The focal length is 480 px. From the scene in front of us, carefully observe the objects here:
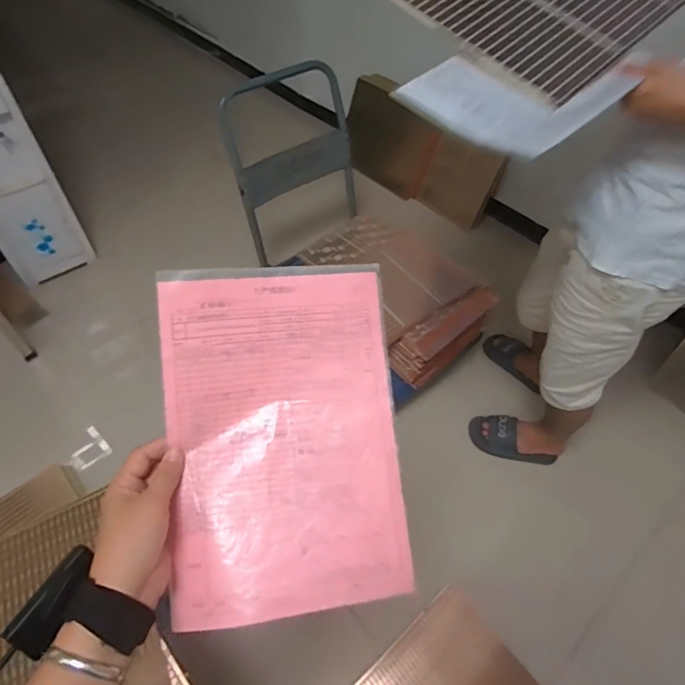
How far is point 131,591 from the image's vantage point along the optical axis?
0.38 m

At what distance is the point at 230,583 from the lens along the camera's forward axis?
0.42m

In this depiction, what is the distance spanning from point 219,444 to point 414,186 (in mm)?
2105

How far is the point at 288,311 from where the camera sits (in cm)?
47.8

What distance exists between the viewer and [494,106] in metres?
0.56

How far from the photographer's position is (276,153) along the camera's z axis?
4.742ft

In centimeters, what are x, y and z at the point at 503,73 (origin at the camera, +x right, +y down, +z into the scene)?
(20.8, -34.8, 59.0)

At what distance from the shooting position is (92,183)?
2127 mm

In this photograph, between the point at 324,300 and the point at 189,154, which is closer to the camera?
the point at 324,300

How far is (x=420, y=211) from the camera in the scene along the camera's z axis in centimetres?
237.4

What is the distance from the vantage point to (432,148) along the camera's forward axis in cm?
216.0

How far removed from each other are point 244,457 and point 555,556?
134.0 cm

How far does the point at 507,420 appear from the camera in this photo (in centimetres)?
149.0

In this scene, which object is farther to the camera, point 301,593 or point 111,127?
point 111,127

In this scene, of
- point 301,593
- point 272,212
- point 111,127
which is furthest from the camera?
point 111,127

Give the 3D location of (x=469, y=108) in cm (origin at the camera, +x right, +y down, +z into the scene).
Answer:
(15.4, -28.6, 56.1)

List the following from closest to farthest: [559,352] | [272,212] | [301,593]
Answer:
[301,593] → [559,352] → [272,212]

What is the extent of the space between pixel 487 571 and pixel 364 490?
1.34 m

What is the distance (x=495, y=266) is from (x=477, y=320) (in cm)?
77.5

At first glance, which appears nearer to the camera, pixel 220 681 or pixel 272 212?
pixel 220 681

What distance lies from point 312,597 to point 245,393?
18.4cm

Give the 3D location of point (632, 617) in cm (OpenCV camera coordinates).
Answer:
(71.5, 67.1, 125.0)

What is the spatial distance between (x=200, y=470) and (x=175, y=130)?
2.14 m
